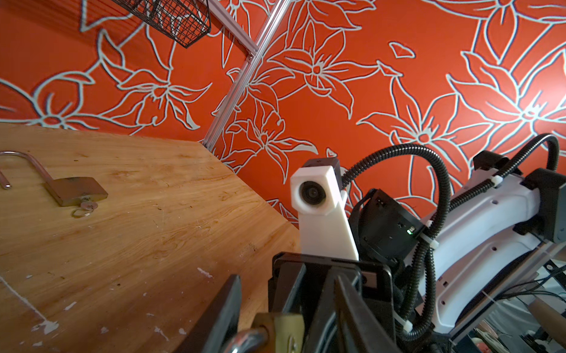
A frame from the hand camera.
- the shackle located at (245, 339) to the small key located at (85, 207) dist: 36.7 cm
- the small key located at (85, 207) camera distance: 31.0 cm
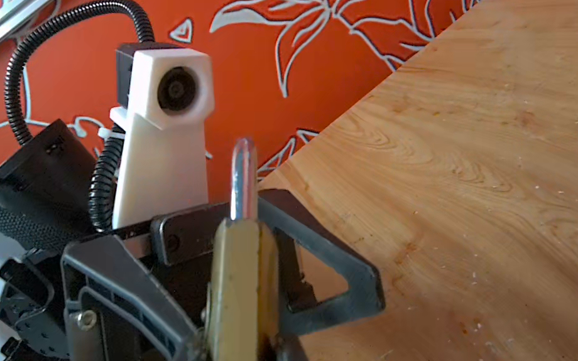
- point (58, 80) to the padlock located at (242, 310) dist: 65.4 cm
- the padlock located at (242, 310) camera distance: 8.5 cm
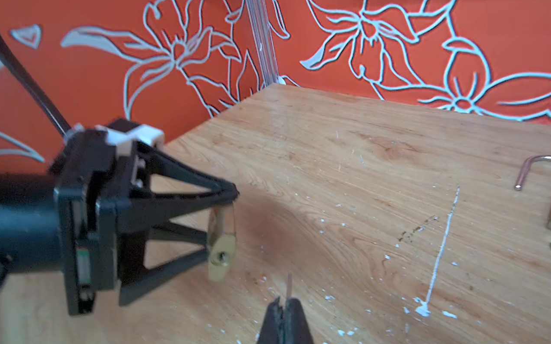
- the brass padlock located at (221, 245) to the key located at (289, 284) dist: 14.1 cm
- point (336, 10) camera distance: 60.2 cm
